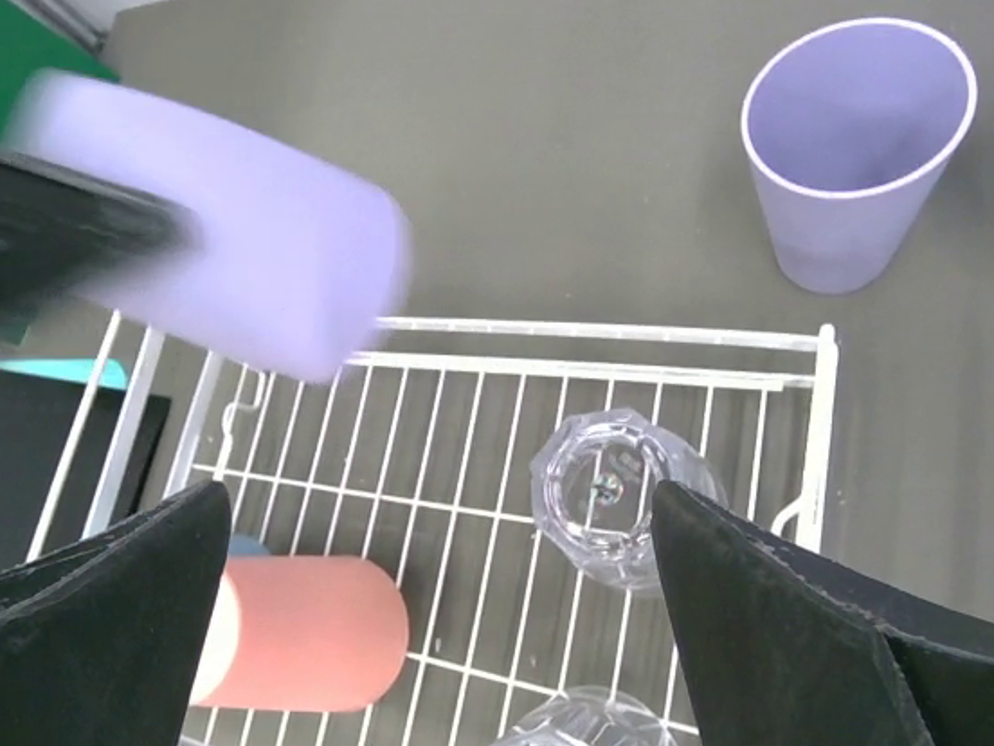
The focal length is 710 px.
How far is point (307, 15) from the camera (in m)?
0.658
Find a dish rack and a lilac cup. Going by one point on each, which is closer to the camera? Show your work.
Dish rack: at (395, 465), depth ≈ 48.0 cm
Lilac cup: at (859, 114), depth ≈ 34.3 cm
Depths: 34.3 < 48.0
Closer to the camera: lilac cup
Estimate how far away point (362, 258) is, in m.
0.219
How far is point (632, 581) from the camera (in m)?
0.295
